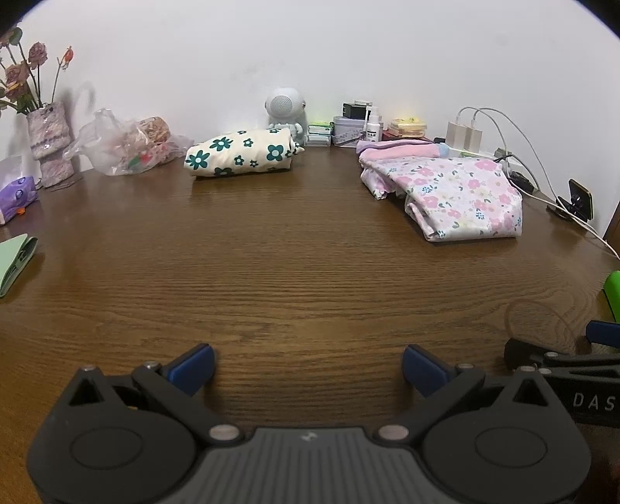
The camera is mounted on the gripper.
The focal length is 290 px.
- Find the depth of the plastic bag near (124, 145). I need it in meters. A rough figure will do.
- 0.45 m
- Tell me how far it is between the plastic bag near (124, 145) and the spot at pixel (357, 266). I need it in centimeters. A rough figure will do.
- 53 cm
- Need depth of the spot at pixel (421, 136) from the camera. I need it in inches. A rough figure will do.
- 22 in
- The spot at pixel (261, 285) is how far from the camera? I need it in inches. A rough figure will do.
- 8 in
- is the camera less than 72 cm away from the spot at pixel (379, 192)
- yes
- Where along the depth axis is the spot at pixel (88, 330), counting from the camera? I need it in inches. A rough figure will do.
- 7 in
